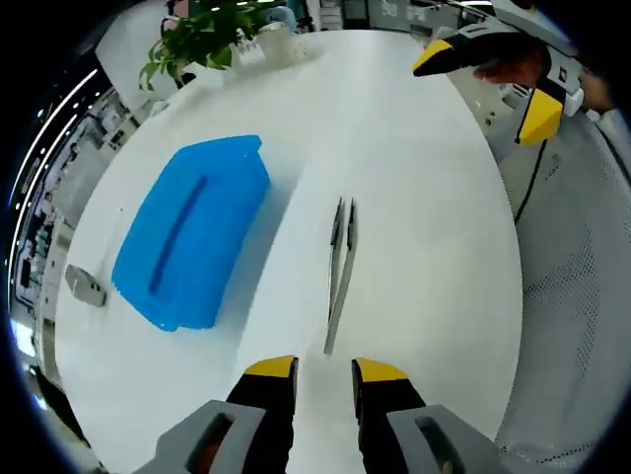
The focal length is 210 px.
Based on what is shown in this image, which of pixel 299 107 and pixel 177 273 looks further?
pixel 299 107

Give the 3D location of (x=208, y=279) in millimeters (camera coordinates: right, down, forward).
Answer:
(-91, 21, 143)

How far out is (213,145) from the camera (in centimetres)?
17.0

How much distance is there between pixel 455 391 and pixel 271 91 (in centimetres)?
51.5

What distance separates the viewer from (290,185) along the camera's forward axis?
0.197 meters

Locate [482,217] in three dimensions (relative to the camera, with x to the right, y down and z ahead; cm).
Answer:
(15.4, -3.5, 15.7)

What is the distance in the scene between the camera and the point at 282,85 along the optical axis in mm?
316

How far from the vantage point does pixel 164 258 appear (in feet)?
0.583

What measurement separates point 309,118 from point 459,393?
0.350 metres

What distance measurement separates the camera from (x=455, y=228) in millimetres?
157

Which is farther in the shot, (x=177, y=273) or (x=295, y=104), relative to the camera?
(x=295, y=104)

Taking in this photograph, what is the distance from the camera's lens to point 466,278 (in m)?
0.140

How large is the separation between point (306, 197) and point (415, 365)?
6.70 inches

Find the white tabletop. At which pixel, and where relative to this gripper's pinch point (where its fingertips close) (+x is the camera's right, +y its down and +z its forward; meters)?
(423,198), offset (0.088, -0.109, 0.056)

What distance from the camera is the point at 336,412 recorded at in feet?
0.388

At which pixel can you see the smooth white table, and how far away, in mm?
[433, 218], 164 mm

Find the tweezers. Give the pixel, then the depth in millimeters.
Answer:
[345, 276], 156 millimeters

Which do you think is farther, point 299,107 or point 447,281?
point 299,107

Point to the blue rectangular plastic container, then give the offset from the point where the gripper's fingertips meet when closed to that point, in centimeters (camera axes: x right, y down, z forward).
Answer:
[187,242], offset (-14.8, -7.0, 6.9)

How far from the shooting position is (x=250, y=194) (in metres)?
0.174

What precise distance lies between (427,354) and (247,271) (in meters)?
0.158
